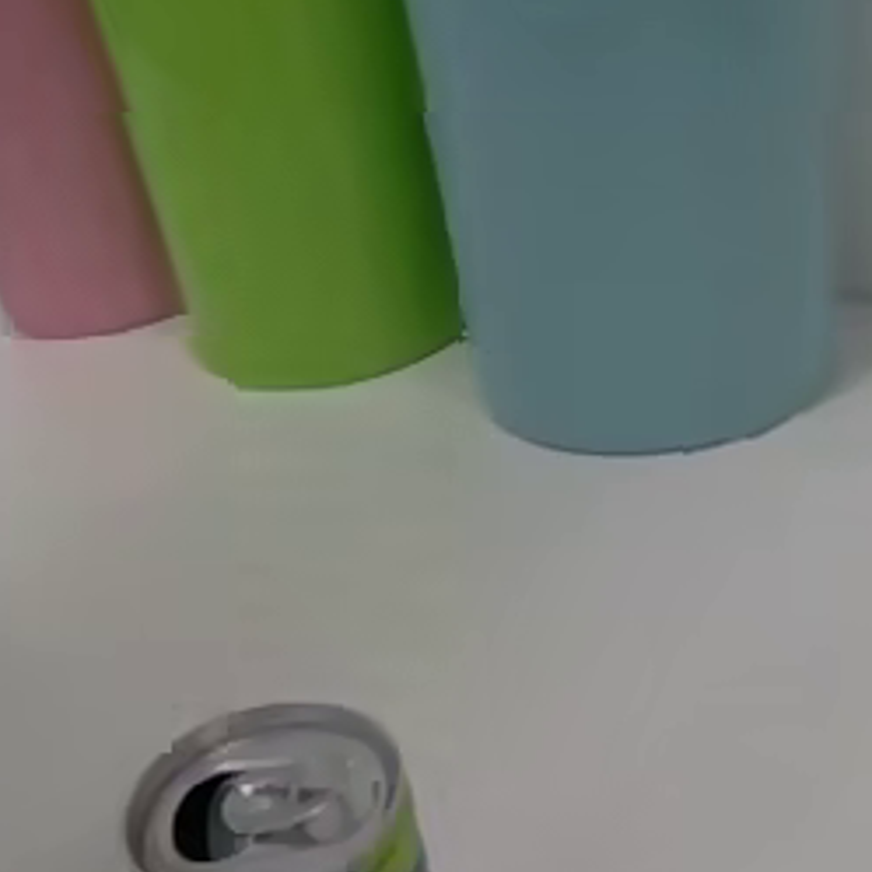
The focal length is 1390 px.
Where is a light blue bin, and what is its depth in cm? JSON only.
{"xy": [628, 43], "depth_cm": 44.4}
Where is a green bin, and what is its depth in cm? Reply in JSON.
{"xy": [260, 36], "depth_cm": 54.5}
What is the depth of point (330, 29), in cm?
54.6
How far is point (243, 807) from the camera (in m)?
0.249
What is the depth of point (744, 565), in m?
0.455
